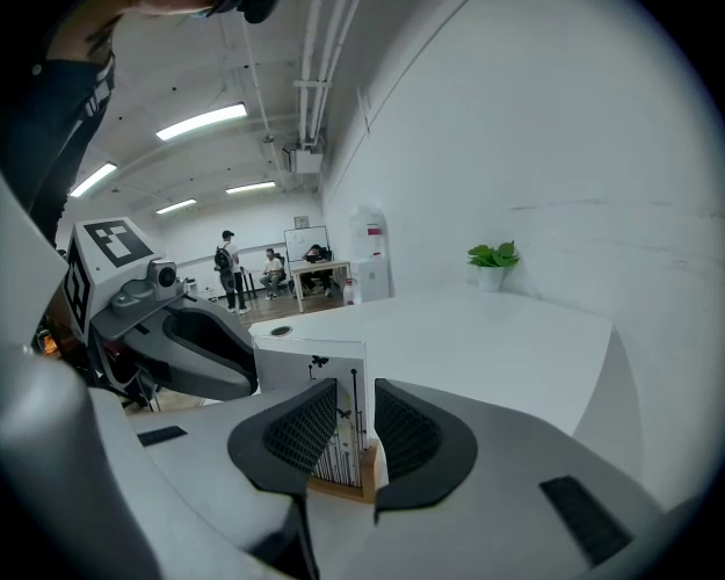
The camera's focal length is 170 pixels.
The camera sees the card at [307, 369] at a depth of 10 centimeters.
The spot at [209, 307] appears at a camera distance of 14 centimeters.
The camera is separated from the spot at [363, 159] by 140 centimeters.
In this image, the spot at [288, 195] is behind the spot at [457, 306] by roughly 375 centimeters.
